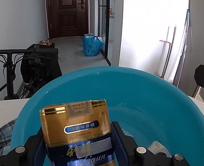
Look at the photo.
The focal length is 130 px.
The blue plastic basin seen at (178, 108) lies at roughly 10.2 in from the camera.
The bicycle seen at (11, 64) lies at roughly 20.4 in from the camera.
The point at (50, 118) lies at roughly 3.2 in from the camera.
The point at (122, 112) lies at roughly 12.7 in from the camera.
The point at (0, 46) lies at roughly 39.6 in from the camera.
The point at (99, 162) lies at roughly 3.5 in from the camera.
